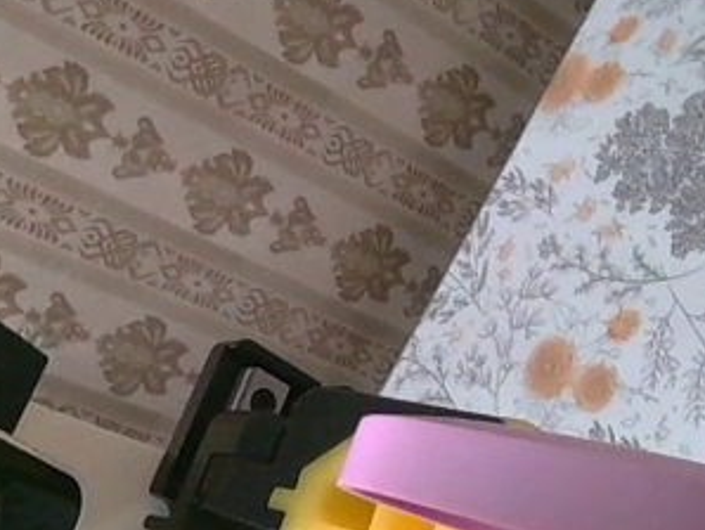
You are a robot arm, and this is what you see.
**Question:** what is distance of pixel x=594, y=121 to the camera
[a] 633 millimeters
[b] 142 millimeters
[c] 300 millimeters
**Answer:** a

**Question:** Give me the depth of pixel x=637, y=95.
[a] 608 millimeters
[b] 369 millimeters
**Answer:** a

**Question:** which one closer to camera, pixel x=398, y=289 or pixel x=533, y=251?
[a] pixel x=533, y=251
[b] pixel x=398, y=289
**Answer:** a

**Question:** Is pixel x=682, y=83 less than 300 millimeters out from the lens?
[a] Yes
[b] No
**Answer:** b

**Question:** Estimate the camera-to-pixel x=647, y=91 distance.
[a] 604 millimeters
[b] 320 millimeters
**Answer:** a

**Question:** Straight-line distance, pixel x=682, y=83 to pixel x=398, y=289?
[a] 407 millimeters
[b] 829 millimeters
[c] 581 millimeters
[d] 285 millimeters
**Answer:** d

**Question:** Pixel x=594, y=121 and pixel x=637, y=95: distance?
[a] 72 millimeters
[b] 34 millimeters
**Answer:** b

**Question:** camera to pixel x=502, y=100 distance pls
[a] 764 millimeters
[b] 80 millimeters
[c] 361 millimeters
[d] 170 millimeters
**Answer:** a

